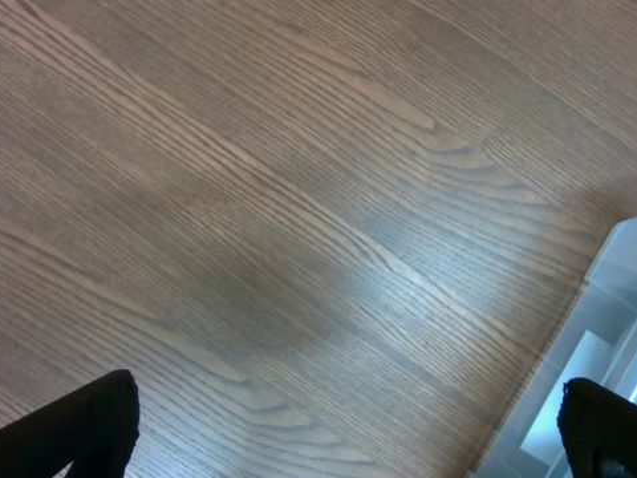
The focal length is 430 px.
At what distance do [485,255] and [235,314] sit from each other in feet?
0.75

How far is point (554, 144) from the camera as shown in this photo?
0.39 meters

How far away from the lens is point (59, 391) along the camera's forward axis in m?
0.38

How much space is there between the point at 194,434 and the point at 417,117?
34.2 centimetres

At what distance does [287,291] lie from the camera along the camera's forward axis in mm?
383

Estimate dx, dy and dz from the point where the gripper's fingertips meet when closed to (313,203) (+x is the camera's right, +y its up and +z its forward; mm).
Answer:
(-10, 65, 292)

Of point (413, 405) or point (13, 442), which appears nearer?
point (13, 442)

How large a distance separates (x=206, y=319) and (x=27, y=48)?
283mm

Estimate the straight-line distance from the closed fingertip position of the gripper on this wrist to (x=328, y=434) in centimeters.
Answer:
31.4

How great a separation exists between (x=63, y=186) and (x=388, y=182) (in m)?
0.28

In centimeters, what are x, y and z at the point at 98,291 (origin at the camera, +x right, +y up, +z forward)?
(-18.7, -4.5, 38.4)

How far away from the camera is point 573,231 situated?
0.38 metres

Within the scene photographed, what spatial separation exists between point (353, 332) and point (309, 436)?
0.10m

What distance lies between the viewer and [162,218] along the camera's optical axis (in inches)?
15.22

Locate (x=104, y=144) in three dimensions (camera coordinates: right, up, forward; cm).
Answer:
(-18.6, 8.3, 39.0)

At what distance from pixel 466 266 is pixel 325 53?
232 millimetres

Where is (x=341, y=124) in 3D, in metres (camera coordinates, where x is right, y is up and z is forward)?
(0.022, 0.104, 0.390)

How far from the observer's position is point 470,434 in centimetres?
37.5

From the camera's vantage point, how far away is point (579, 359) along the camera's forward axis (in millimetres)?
372

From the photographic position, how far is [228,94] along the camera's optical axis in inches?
15.42

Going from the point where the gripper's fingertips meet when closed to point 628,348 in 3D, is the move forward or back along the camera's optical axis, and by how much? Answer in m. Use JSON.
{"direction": "forward", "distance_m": 0.180}

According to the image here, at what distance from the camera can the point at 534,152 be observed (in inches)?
15.24

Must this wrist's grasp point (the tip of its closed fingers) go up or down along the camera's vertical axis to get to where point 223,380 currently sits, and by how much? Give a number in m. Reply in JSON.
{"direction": "down", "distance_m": 0.088}
